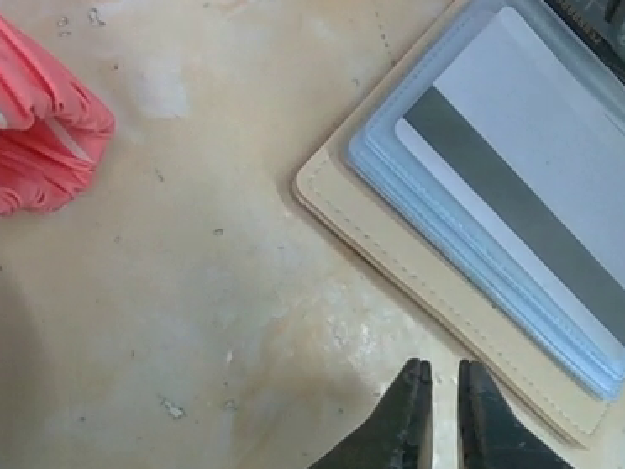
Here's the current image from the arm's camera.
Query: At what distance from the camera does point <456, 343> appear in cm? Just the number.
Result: 17.9
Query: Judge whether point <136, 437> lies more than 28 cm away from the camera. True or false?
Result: False
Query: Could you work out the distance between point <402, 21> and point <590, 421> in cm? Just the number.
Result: 11.8
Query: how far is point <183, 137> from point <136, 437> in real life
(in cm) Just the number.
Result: 6.7
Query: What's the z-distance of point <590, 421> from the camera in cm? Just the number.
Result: 18.1
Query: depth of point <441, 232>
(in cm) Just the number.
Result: 17.4
